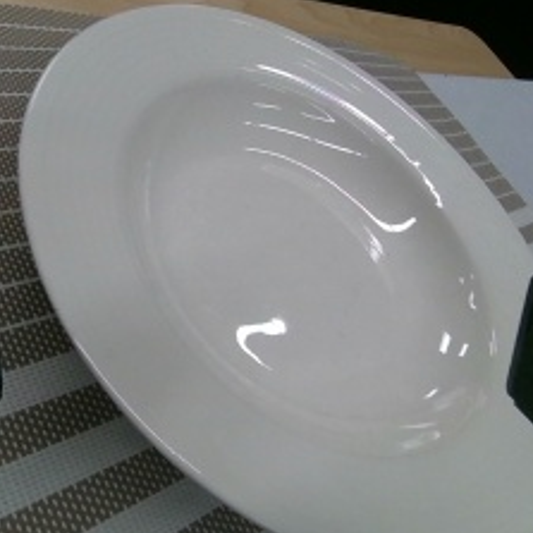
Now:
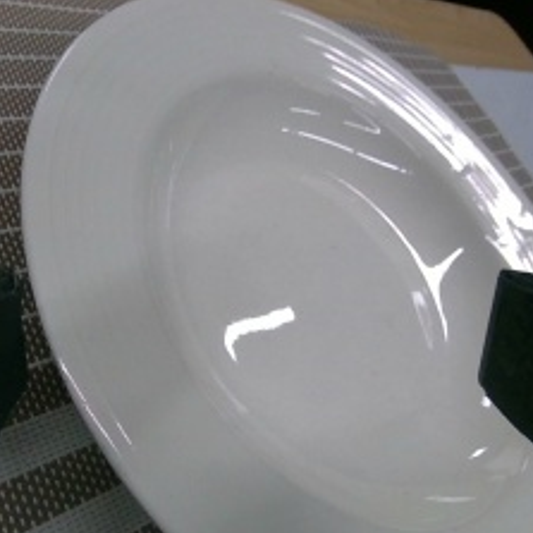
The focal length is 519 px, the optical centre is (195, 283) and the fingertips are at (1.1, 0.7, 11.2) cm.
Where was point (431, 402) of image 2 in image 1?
[397, 351]
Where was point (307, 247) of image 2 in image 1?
[276, 227]
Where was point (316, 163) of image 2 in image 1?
[279, 152]
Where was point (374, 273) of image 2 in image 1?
[338, 246]
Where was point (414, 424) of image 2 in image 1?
[382, 369]
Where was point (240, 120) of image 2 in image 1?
[205, 116]
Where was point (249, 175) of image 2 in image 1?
[217, 165]
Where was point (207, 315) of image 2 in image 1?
[199, 302]
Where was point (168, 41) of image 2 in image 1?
[139, 51]
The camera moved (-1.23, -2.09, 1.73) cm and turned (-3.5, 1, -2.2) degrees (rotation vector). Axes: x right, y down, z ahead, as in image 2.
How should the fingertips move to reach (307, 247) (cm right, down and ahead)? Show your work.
Match in image 1: (276, 227)
Lens distortion: small
Without the rotation = (276, 227) rotated by (3.5, -1, 2.2) degrees = (270, 198)
Shift in y = 198 - 247 = -49 px
Pixels from centre = 198 - 283 = -85 px
Depth = (focal length * move down - pixels from centre * move ahead) / shift = (519 * (-2.09) - (-85) * 1.73) / (-49) = (-1084.71 - (-147.05)) / (-49) = -937.66 / (-49) = 19.1 cm
Right of the camera = (x - centre x) * depth / focal length = (307 - 195) * 19.1 / 519 = 4.1 cm
Down from the camera = (y - centre y) * depth / focal length = (247 - 283) * 19.1 / 519 = -1.3 cm
Offset = (right, down, depth) - fingertips = (4.1, -1.3, 19.1) - (1.1, 0.7, 11.2) = (3.0, -2.0, 7.9) cm
Between the fingers? no
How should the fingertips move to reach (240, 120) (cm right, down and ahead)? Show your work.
Match in image 1: (205, 116)
Lens distortion: small
Without the rotation = (205, 116) rotated by (3.5, -1, 2.2) degrees = (203, 81)
Shift in y = 81 - 120 = -39 px
Pixels from centre = 81 - 283 = -202 px
Depth = (focal length * move down - pixels from centre * move ahead) / shift = (519 * (-2.09) - (-202) * 1.73) / (-39) = (-1084.71 - (-349.46)) / (-39) = -735.25 / (-39) = 18.9 cm
Right of the camera = (x - centre x) * depth / focal length = (240 - 195) * 18.9 / 519 = 1.6 cm
Down from the camera = (y - centre y) * depth / focal length = (120 - 283) * 18.9 / 519 = -5.9 cm
Offset = (right, down, depth) - fingertips = (1.6, -5.9, 18.9) - (1.1, 0.7, 11.2) = (0.5, -6.6, 7.7) cm
Between the fingers? no
